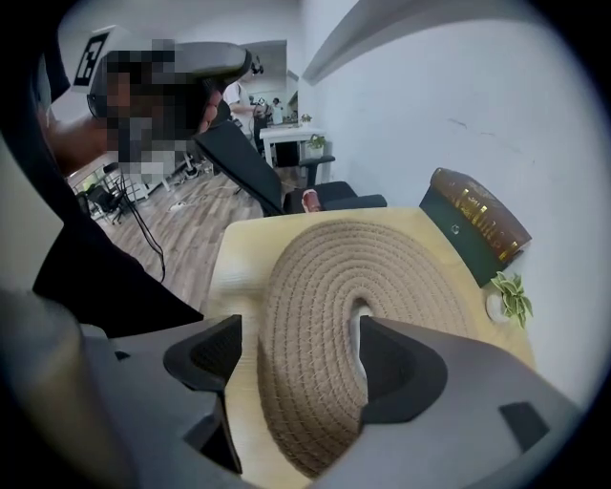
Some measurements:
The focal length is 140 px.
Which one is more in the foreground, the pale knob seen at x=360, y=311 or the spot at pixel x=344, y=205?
the pale knob seen at x=360, y=311

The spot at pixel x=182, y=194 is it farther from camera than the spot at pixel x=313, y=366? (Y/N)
Y

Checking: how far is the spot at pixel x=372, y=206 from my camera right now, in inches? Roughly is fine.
19 inches

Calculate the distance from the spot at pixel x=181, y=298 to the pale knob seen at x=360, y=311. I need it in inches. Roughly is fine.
50 inches

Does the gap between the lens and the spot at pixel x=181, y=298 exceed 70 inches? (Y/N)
N

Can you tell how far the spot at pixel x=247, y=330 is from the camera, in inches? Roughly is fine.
6 inches

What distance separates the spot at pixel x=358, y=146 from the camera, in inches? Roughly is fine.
30 inches

